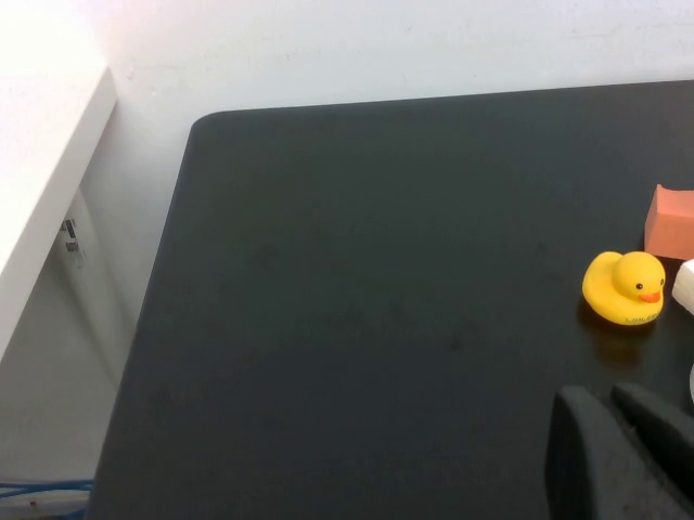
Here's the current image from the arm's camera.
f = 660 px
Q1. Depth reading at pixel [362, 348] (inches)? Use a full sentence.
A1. Relative to the camera, pixel [362, 348] sits at a depth of 15.3 inches.

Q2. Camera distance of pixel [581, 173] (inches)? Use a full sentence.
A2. Pixel [581, 173] lies at roughly 20.9 inches from the camera.

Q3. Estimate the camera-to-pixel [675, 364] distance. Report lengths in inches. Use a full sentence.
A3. Pixel [675, 364] is at a depth of 14.8 inches.

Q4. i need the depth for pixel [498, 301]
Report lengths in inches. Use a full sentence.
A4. In camera coordinates, pixel [498, 301] has a depth of 16.4 inches.

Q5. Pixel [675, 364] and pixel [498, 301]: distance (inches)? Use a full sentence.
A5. The distance of pixel [675, 364] from pixel [498, 301] is about 4.1 inches.

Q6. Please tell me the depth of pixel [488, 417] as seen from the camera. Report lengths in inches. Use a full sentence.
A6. The depth of pixel [488, 417] is 13.8 inches.

